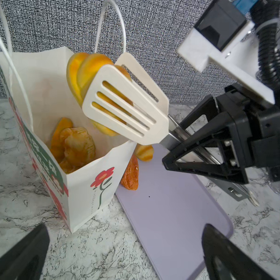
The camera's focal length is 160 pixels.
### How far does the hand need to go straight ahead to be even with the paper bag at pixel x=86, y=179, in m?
0.084

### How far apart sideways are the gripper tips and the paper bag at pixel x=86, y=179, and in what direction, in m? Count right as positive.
-0.041

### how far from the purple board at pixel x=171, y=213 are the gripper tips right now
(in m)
0.377

